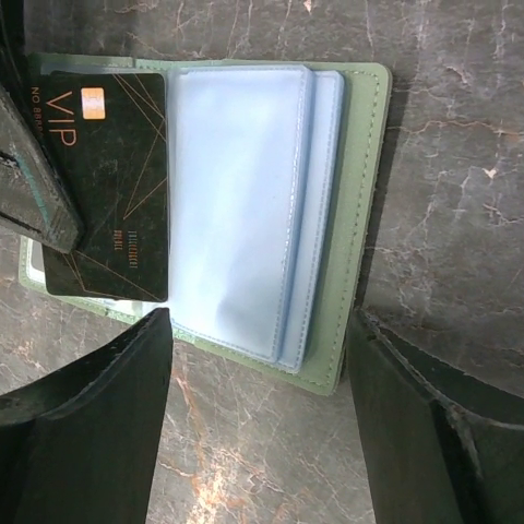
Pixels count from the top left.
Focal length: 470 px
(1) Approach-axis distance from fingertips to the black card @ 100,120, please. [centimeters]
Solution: 6.9 centimeters
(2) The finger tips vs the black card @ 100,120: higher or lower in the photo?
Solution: Lower
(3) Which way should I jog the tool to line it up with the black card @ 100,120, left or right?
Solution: Left
